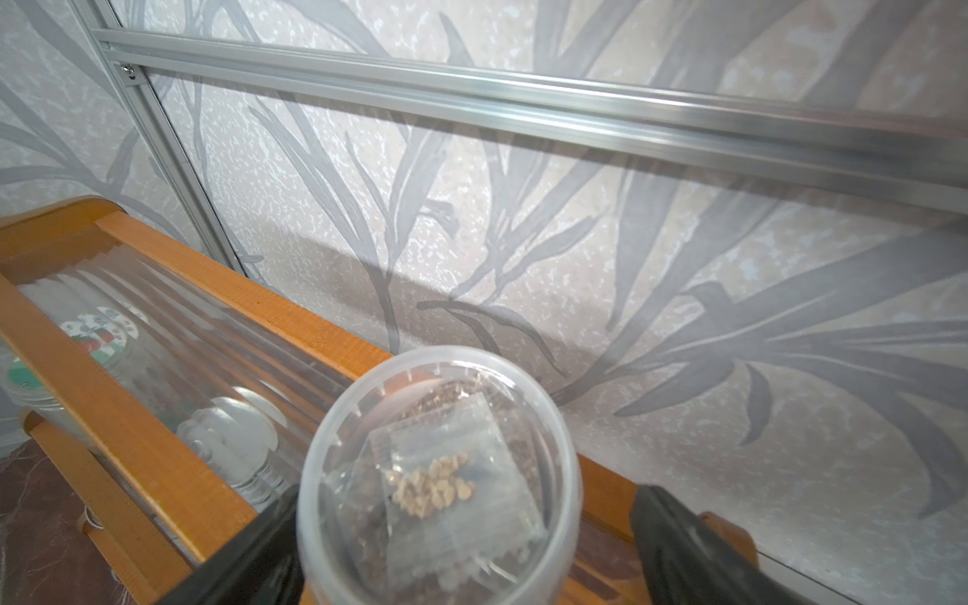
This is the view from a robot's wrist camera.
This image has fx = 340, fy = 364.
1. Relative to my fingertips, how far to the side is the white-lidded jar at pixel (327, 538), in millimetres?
left by 32 millimeters
